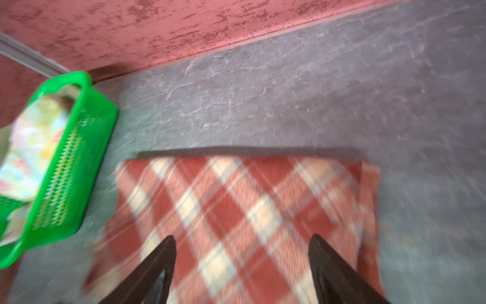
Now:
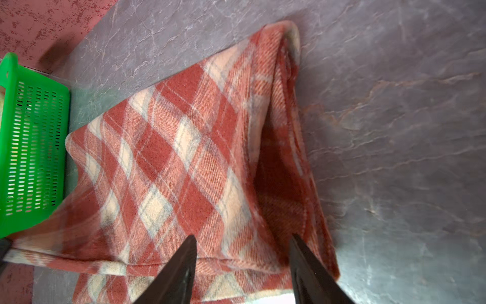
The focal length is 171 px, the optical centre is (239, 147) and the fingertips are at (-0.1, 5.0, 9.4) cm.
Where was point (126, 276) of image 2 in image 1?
out of view
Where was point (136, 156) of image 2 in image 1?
[206, 212]
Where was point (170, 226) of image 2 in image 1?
[234, 289]
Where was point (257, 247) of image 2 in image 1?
out of view
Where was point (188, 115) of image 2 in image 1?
[269, 195]
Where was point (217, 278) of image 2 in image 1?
out of view
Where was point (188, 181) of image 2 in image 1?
[263, 254]
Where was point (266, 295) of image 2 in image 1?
out of view
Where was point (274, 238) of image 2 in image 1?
out of view
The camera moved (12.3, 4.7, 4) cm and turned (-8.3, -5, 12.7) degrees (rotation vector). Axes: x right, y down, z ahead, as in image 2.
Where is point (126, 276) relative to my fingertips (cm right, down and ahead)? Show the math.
Same point in image 1: out of view, so can't triangulate
Estimated depth: about 22.1 cm
Right of the camera: about -14.7 cm
Down from the camera: about 15.6 cm
Offset = (right, down, depth) - fingertips = (-14.7, 15.6, 22.1) - (-0.1, 5.0, 9.4) = (-14.6, 10.6, 12.7) cm
Between the fingers? no
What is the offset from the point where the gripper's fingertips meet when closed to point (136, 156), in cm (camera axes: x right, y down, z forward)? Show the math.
Same point in image 1: (206, 212)
Lens distortion: small
Without the rotation = (206, 212) rotated by (8.3, 5, -12.7) degrees = (234, 188)
Disparity in x = 234 - 136 = 98 px
Pixels from centre = 234 - 239 = -5 px
Depth = (focal length * move right - pixels from centre * move ahead) / disparity = (171 * 12.3 - (-5) * 4) / 98 = (2103.3 - (-20)) / 98 = 2123.3 / 98 = 21.7 cm
Right of the camera = (x - centre x) * depth / focal length = (136 - 239) * 21.7 / 171 = -13.1 cm
Down from the camera = (y - centre y) * depth / focal length = (156 - 147) * 21.7 / 171 = 1.1 cm
Offset = (right, down, depth) - fingertips = (-13.1, 1.1, 21.7) - (-0.1, 5.0, 9.4) = (-13.0, -3.9, 12.3) cm
Between the fingers? no
